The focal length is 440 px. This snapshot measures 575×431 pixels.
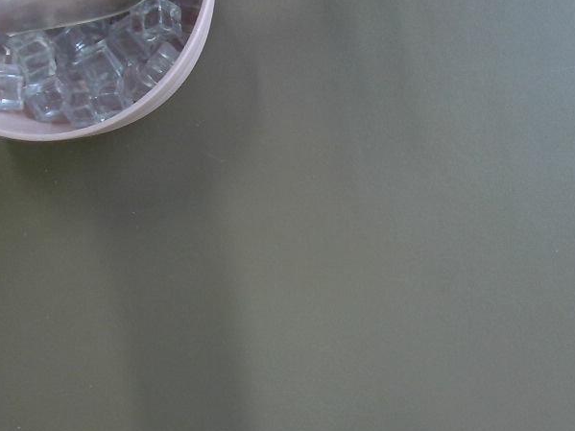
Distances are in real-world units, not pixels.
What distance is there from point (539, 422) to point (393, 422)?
0.11 m

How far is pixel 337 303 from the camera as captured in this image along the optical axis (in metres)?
0.34

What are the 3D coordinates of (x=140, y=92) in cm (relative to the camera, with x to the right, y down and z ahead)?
(-9.4, -7.9, 28.2)

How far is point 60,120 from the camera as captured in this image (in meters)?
0.30

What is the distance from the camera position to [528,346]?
0.34 metres

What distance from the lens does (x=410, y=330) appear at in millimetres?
341

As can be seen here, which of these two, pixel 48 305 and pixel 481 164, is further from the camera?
pixel 48 305

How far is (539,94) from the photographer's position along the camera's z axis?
12.93 inches

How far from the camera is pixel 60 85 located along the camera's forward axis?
29.3 cm

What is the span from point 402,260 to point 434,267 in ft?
0.08

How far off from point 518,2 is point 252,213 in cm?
25.2

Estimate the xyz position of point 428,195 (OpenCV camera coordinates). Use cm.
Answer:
(10.6, -1.5, 33.6)

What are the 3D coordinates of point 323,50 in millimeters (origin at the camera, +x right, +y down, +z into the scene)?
(27, -125, 335)

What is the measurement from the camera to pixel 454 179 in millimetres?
334

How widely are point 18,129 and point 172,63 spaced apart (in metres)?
0.10

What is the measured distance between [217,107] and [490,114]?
0.673 feet

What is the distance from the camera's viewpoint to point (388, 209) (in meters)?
0.34

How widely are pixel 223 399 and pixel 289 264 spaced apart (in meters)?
0.12

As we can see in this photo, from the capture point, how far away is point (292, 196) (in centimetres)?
34.1
